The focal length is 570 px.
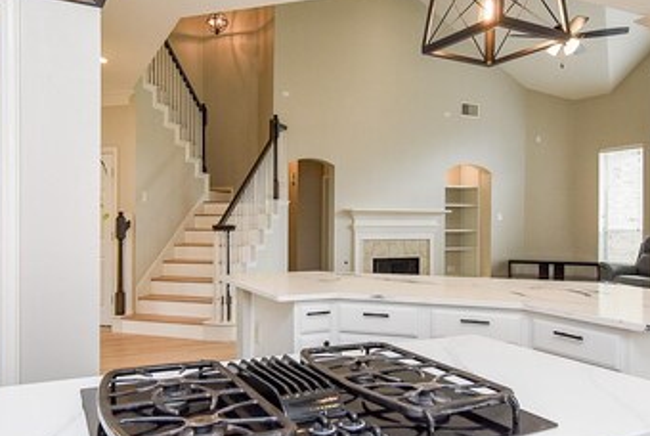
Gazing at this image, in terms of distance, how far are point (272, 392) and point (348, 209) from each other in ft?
20.8

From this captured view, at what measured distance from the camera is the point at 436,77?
8210 mm

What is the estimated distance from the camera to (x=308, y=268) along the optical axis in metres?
8.20

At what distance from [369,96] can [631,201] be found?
14.0ft

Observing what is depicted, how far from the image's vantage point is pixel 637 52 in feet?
27.8

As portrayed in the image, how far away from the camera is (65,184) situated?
221cm

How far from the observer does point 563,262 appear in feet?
28.1

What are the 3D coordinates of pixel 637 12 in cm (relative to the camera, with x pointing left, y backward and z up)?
(-207, -398, 137)

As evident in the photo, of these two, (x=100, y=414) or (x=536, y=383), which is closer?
(x=100, y=414)

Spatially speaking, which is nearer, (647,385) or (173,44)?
(647,385)

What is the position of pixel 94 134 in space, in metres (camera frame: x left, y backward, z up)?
(0.94, -2.28, 0.34)

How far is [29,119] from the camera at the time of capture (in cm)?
215

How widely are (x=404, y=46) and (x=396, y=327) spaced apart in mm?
6021

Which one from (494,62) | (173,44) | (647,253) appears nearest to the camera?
(494,62)

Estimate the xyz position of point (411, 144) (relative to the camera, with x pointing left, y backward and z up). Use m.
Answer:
(-1.17, -7.96, 1.01)

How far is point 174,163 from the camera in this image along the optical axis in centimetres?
702

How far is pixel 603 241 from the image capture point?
29.7ft

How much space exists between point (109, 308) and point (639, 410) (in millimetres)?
5996

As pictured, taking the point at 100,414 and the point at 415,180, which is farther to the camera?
the point at 415,180

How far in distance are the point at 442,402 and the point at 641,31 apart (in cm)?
850

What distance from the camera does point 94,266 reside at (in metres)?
2.29

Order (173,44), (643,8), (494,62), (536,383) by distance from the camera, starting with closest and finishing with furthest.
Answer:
(536,383) < (494,62) < (643,8) < (173,44)

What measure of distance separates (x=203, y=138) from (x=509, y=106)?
4.66m
